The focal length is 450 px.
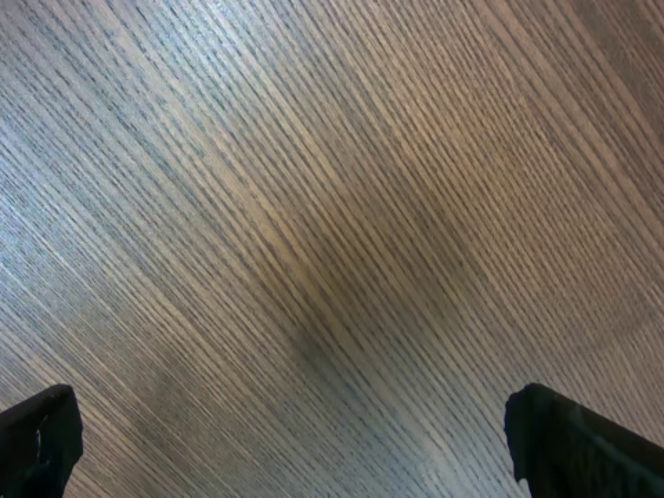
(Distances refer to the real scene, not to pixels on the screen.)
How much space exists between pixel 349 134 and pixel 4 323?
0.427ft

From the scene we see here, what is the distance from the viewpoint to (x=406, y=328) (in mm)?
159

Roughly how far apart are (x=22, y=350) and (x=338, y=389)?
10.9cm

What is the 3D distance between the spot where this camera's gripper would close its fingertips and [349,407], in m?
0.072

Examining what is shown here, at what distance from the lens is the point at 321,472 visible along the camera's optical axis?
0.166 metres

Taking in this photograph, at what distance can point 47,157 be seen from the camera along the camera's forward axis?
0.439ft

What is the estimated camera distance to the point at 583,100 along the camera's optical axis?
15.0 cm

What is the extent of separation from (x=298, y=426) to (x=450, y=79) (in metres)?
0.129

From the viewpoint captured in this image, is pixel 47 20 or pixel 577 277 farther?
pixel 577 277

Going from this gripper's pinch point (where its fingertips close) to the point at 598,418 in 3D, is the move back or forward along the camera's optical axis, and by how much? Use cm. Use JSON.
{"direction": "back", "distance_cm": 1.7}

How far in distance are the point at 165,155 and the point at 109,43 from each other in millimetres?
36

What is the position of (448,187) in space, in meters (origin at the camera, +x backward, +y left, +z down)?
(-0.151, -0.038, -0.020)

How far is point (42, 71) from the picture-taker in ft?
0.423

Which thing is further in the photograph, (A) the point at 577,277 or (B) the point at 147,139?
(A) the point at 577,277

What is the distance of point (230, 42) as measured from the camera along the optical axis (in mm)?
134

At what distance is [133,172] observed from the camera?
0.138 m

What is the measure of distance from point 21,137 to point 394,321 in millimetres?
134

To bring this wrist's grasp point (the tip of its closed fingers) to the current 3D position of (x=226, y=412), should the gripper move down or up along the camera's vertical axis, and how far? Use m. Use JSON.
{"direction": "down", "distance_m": 0.024}

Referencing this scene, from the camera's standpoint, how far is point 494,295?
0.160 m

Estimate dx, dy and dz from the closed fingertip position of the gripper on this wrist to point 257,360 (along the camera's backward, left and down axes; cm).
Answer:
(-6.0, 1.8, 0.5)

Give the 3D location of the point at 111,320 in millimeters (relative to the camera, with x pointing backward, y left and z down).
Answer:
(-146, 74, 24)

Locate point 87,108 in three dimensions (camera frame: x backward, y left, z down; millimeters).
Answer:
(-133, 75, -43)

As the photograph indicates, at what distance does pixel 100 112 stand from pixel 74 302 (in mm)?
62

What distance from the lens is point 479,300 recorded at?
16.0cm
